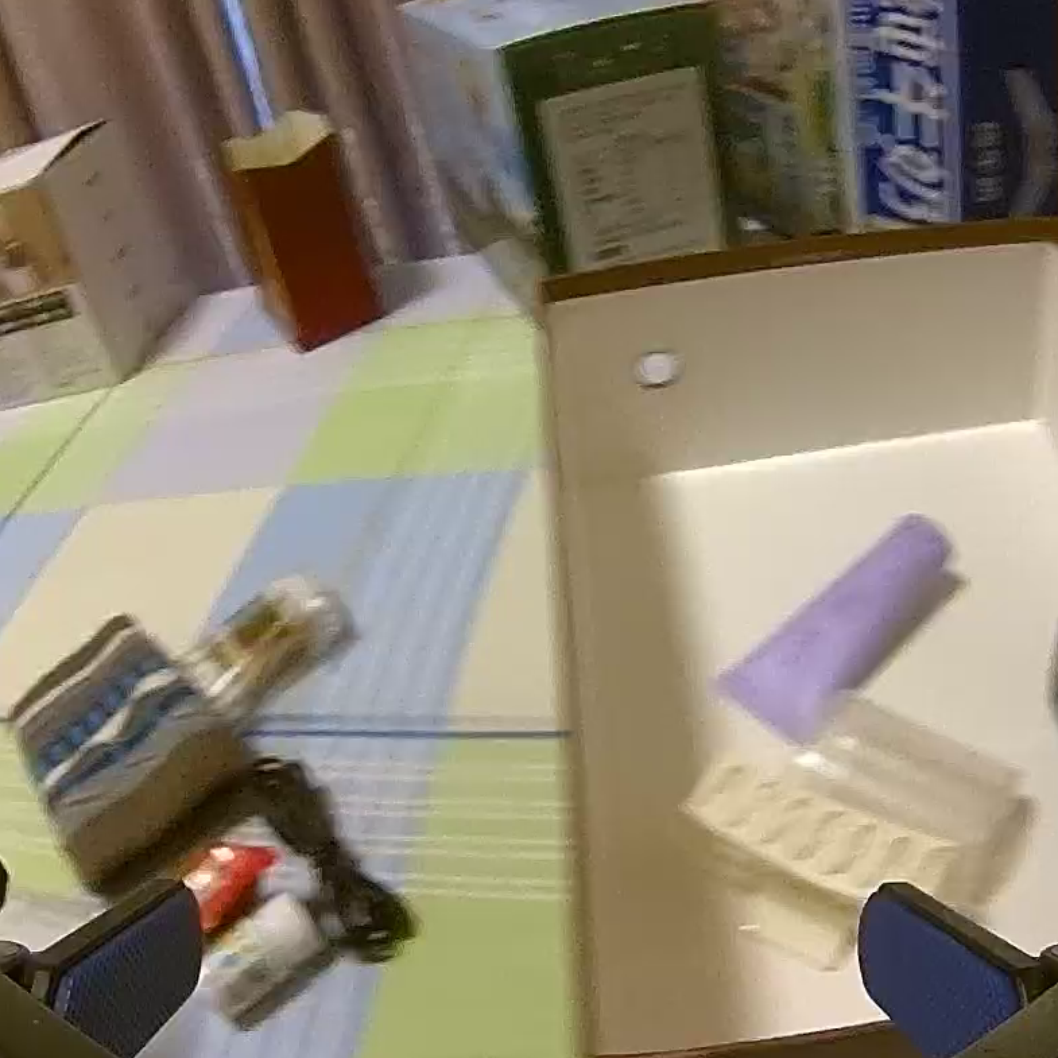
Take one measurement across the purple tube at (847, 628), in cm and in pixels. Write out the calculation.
Real span: about 3.8 cm
Edge pixels: (816, 597), (883, 664)
Span in the image = sqrt((883 - 816)^2 + (664 - 597)^2) = 95 px
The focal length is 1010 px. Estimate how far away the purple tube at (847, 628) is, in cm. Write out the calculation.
Depth = focal length * real span / span in the image = 1010 * 3.8 / 95 = 40.4 cm
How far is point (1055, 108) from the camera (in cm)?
44.5
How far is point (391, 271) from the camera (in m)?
0.745
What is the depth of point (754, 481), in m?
0.479
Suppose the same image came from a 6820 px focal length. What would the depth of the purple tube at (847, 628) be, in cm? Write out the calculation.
Depth = focal length * real span / span in the image = 6820 * 3.8 / 95 = 272.8 cm
